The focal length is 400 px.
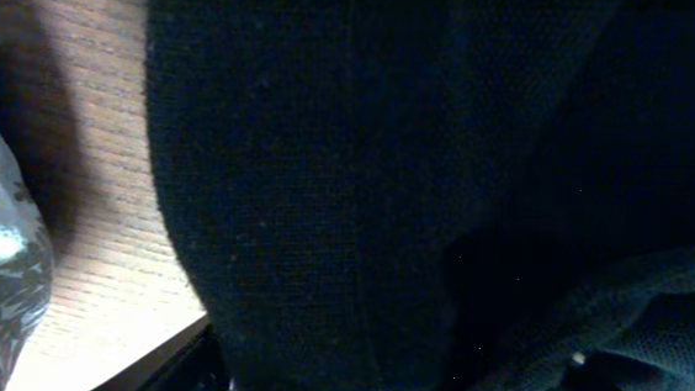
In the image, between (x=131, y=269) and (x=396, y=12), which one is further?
(x=131, y=269)

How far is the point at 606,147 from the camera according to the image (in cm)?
6.7

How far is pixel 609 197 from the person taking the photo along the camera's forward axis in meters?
0.072

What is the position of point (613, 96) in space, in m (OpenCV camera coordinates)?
(0.043, -0.016, 0.062)

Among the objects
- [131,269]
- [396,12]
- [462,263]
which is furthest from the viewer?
[131,269]

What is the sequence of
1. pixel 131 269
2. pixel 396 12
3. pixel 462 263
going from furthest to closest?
1. pixel 131 269
2. pixel 462 263
3. pixel 396 12

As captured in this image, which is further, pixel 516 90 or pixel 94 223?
pixel 94 223

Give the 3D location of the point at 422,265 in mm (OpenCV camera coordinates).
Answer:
(13, 12, 68)

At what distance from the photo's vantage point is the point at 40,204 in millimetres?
90

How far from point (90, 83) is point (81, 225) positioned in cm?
3.7

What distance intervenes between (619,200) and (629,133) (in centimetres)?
1.4

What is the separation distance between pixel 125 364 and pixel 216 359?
2.24 inches

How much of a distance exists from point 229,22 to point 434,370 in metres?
0.067

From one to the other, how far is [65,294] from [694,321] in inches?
5.84

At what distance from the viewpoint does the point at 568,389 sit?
0.064 metres

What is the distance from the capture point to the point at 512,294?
8.0 cm

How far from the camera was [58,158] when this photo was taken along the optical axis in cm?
8.3

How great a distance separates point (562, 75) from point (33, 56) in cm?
8.8

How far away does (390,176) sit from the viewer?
61mm

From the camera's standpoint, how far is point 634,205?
2.85 inches

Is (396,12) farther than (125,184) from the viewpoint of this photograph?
No

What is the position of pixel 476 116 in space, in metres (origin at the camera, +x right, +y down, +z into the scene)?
(0.021, -0.013, 0.064)

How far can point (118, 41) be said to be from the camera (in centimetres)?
6.7
